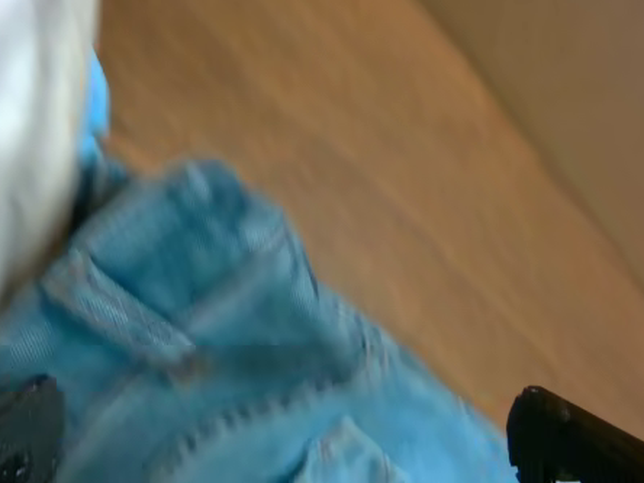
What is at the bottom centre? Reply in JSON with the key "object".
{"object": "blue denim garment"}
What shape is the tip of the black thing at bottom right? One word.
Rounded
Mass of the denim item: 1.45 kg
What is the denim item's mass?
The denim item's mass is 1.45 kg.
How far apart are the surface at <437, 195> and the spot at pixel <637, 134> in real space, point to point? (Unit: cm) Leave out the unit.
17.8
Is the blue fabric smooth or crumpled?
Crumpled and creased
